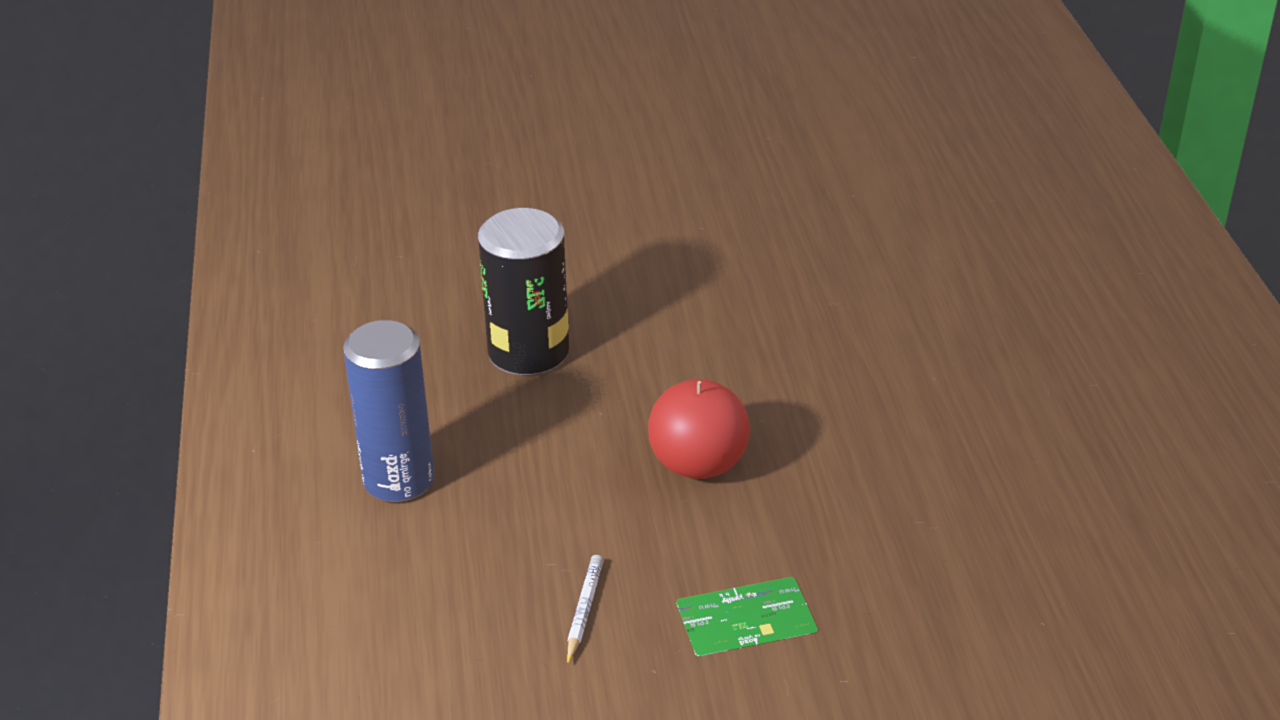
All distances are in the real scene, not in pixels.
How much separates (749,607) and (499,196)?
21.83 inches

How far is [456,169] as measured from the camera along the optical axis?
65.94 inches

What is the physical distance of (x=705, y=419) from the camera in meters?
1.293

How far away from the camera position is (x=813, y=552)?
1.275 meters

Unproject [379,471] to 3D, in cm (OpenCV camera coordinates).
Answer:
(-18.8, 8.1, 129.8)

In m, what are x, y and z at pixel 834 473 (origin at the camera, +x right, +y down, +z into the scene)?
(0.145, 0.085, 1.340)

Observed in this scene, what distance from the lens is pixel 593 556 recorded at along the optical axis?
126.3cm

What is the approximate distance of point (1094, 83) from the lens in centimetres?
178.5

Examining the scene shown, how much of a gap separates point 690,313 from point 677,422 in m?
0.218

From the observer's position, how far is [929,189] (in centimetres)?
163.9

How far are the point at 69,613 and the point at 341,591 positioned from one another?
1.327 meters

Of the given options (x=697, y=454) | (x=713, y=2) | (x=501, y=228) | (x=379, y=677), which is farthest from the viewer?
(x=713, y=2)

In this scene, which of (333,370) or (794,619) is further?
(333,370)

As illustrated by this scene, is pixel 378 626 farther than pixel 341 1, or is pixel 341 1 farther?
pixel 341 1

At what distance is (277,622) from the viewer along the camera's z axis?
1.228m

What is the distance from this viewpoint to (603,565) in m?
1.267

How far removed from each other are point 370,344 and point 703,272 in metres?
0.384
